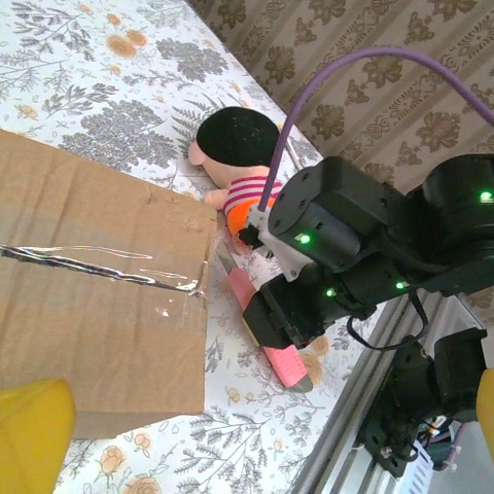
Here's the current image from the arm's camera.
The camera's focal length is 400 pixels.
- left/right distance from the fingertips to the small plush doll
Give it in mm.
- left by 41 millimeters
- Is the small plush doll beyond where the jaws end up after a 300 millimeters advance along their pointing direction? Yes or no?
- yes
